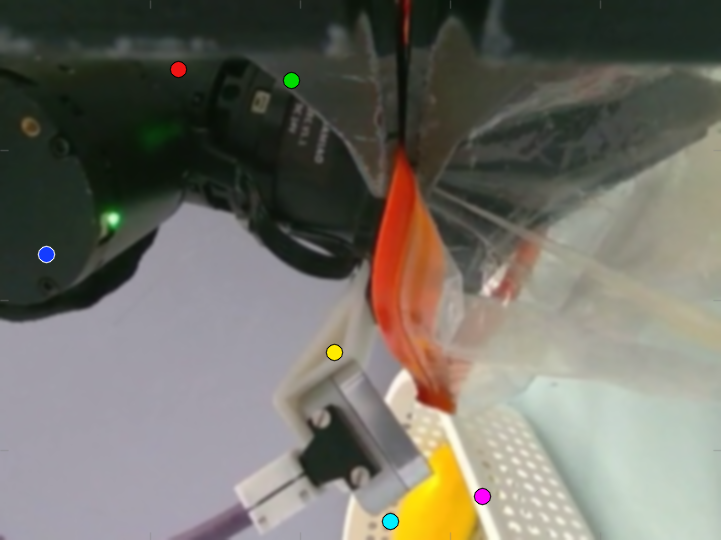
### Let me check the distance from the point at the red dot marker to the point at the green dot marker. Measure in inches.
~5.5 in.

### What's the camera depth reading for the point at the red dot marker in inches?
~8.3 in.

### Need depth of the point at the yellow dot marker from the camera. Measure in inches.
~7.8 in.

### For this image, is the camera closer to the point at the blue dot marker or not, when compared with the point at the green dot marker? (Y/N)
N.

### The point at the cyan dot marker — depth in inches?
~23.0 in.

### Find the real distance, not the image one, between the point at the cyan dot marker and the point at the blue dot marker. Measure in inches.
~18.9 in.

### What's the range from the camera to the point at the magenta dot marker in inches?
~14.3 in.

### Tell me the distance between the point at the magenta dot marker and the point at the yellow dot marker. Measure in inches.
~8.1 in.

